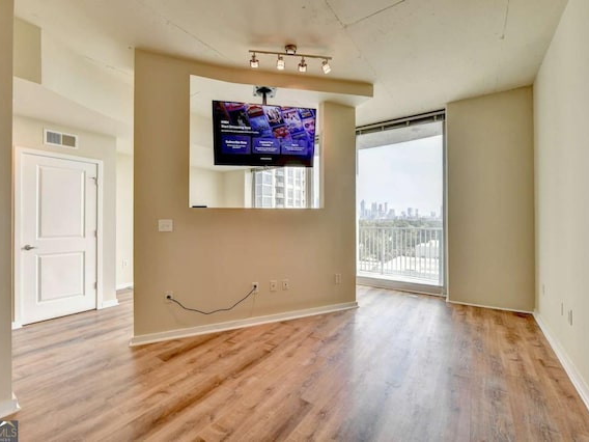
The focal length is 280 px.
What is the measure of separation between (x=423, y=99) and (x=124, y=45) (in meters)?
3.64

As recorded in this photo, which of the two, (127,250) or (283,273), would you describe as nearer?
(283,273)

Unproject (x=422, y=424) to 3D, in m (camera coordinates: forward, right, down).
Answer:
(1.66, 0.74, 1.18)

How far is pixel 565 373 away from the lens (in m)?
2.24

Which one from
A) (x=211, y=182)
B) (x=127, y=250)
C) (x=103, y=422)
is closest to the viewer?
(x=103, y=422)

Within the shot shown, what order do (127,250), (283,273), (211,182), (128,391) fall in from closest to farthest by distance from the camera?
(128,391)
(283,273)
(127,250)
(211,182)

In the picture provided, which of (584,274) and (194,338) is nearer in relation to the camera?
(584,274)

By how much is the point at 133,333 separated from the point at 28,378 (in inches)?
33.4

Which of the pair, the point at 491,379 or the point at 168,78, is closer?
the point at 491,379

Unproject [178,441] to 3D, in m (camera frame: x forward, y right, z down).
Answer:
(1.48, -0.62, 1.17)

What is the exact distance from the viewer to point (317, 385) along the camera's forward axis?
2030mm

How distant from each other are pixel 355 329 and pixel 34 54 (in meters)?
4.03

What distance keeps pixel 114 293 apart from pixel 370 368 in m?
3.69

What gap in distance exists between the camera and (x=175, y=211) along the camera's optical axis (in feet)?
9.34

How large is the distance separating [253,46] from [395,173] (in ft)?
10.3

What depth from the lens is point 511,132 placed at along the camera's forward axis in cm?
371

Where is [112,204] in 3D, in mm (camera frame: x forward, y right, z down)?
(4050, -2674, -236)

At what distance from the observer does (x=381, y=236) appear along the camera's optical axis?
5.19m

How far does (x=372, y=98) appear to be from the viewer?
3.84 metres

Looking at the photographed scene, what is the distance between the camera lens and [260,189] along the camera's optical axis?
6235 millimetres

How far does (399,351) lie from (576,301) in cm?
134

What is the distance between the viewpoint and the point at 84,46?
2634 mm

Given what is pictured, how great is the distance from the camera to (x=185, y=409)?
5.74 ft
